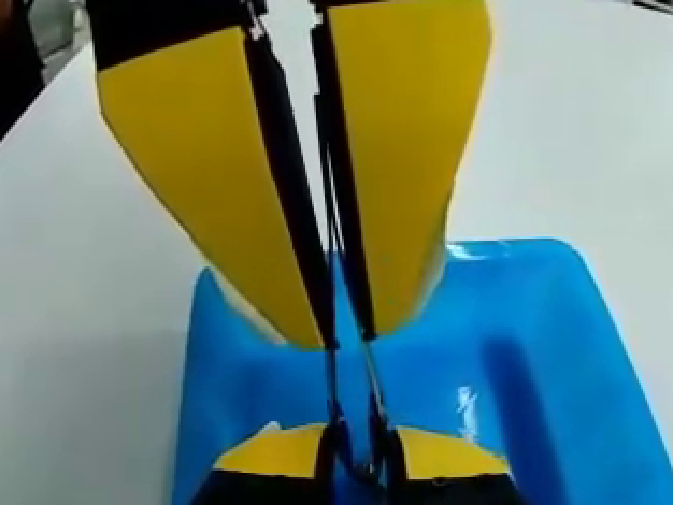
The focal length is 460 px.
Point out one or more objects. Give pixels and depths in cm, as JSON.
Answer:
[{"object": "container", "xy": [555, 344], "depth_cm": 13.9}]

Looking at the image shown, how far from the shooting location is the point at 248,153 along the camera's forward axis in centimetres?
5.4

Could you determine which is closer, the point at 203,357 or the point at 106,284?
the point at 203,357

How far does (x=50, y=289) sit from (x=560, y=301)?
0.735ft

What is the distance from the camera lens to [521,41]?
401 mm

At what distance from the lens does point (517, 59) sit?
14.39 inches

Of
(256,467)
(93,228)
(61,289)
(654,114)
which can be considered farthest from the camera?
(654,114)

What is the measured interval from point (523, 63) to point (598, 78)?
76 millimetres

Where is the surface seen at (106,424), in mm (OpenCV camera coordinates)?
(-89, 67, 151)

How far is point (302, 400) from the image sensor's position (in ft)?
0.516

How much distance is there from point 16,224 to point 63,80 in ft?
0.714

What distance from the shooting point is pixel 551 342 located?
141 mm

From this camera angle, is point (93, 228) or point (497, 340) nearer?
point (497, 340)

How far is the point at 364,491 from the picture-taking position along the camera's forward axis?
0.133 m

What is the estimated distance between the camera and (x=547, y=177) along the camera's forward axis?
0.246 meters

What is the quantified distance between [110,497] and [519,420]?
0.487ft

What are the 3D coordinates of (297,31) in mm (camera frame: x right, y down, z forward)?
(-41, -217, 409)

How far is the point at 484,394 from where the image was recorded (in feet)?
0.511
